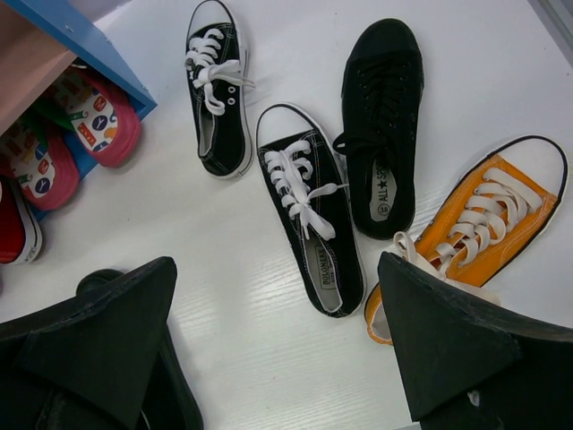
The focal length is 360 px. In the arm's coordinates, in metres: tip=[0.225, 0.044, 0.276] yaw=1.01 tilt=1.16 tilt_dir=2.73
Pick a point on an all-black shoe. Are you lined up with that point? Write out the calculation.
All-black shoe: at (382, 85)
Spot straight below the gripper: (352, 291)
Gap right in the image ≈ 0.045 m
Gap up in the image ≈ 0.204 m
Image right, in the arm's axes = (cos(yaw), sin(yaw)) = (cos(1.01), sin(1.01)) = (0.532, 0.847)
Image up, in the arm's axes = (-sin(yaw), cos(yaw)) = (-0.847, 0.532)
Move = gap right · image right + gap up · image up = 0.045 · (0.532, 0.847) + 0.204 · (-0.847, 0.532) = (-0.149, 0.147) m
Target = tip + move = (0.225, 0.044) + (-0.149, 0.147) = (0.076, 0.191) m
Length of the move = √((-0.149)² + 0.147²) = 0.209 m
Lined up (within 0.02 m)? 0.209 ≥ 0.02, so no
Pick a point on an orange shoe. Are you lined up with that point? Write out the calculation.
Orange shoe: at (504, 202)
Spot straight below the gripper: (352, 291)
Gap right in the image ≈ 0.138 m
Gap up in the image ≈ 0.071 m
Image right, in the arm's axes = (cos(yaw), sin(yaw)) = (cos(1.01), sin(1.01)) = (0.532, 0.847)
Image up, in the arm's axes = (-sin(yaw), cos(yaw)) = (-0.847, 0.532)
Move = gap right · image right + gap up · image up = 0.138 · (0.532, 0.847) + 0.071 · (-0.847, 0.532) = (0.013, 0.155) m
Target = tip + move = (0.225, 0.044) + (0.013, 0.155) = (0.238, 0.199) m
Length of the move = √(0.013² + 0.155²) = 0.156 m
Lined up (within 0.02 m)? 0.156 ≥ 0.02, so no
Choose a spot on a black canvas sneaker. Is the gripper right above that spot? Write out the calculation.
Black canvas sneaker: at (317, 212)
Spot straight below the gripper: (352, 291)
Gap right in the image ≈ -0.030 m
Gap up in the image ≈ 0.078 m
Image right, in the arm's axes = (cos(yaw), sin(yaw)) = (cos(1.01), sin(1.01)) = (0.532, 0.847)
Image up, in the arm's axes = (-sin(yaw), cos(yaw)) = (-0.847, 0.532)
Move = gap right · image right + gap up · image up = -0.030 · (0.532, 0.847) + 0.078 · (-0.847, 0.532) = (-0.082, 0.016) m
Target = tip + move = (0.225, 0.044) + (-0.082, 0.016) = (0.143, 0.060) m
Length of the move = √((-0.082)² + 0.016²) = 0.084 m
Lined up (within 0.02 m)? 0.084 ≥ 0.02, so no
